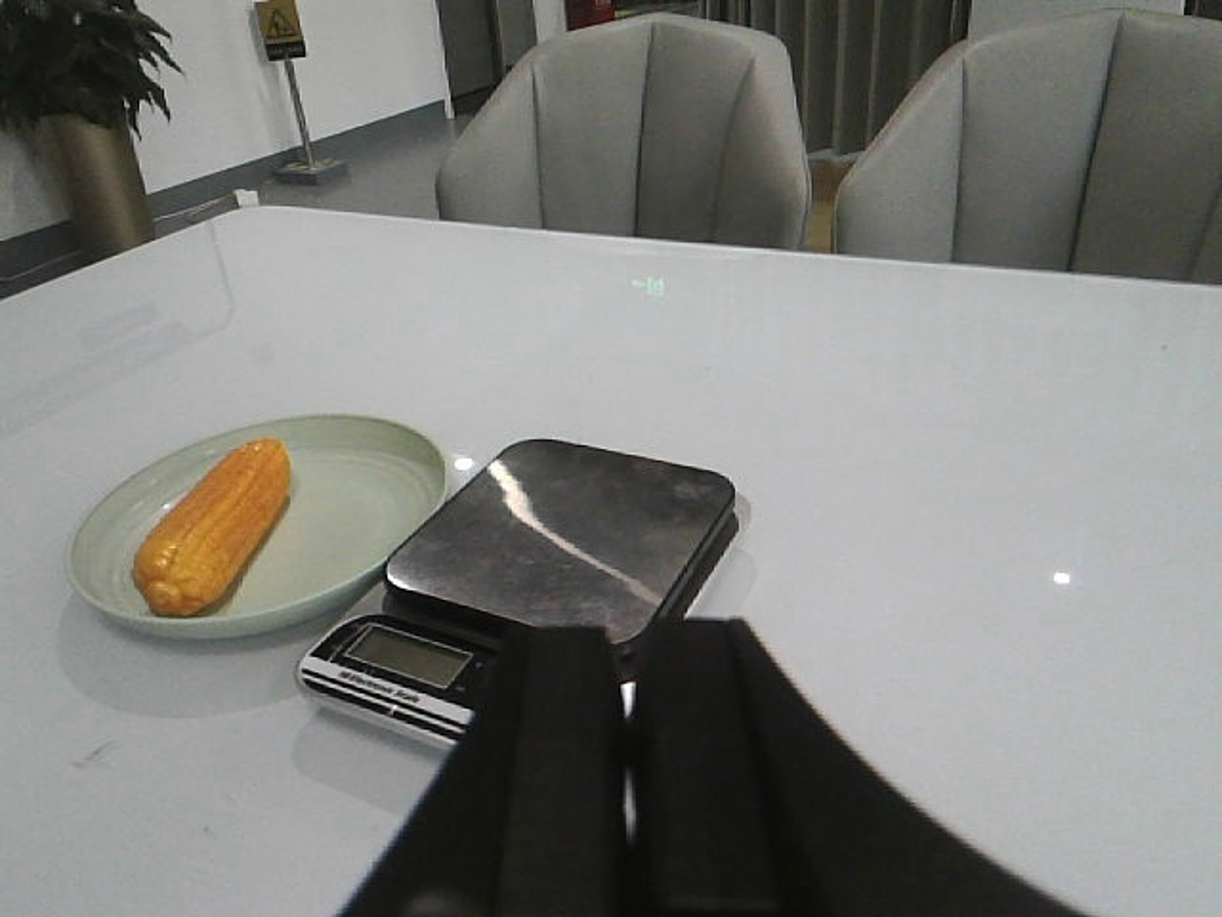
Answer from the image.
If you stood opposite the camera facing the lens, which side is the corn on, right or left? right
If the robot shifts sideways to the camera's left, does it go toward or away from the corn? toward
